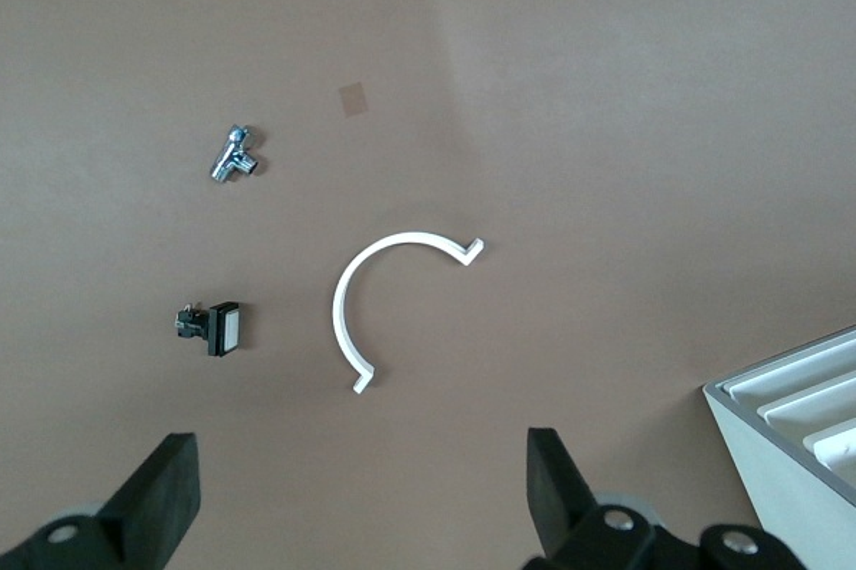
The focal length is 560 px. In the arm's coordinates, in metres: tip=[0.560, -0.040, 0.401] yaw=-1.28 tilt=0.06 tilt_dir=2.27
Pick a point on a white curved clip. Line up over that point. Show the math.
White curved clip: at (464, 254)
Going straight down, the gripper lands at: (414, 246)
Gap right in the image ≈ 0.050 m
Gap up in the image ≈ -0.005 m
Image right, in the arm's axes = (cos(yaw), sin(yaw)) = (cos(-1.28), sin(-1.28)) = (0.287, -0.958)
Image up, in the arm's axes = (-sin(yaw), cos(yaw)) = (0.958, 0.287)
Move = gap right × image right + gap up × image up = 0.050 × (0.287, -0.958) + (-0.005) × (0.958, 0.287) = (0.010, -0.049) m
Goal = tip + move = (0.560, -0.040) + (0.010, -0.049) = (0.570, -0.089) m
Length of the move = √(0.010² + (-0.049)²) = 0.050 m
Lined up before the move (within 0.02 m)? 0.050 ≥ 0.02, so no
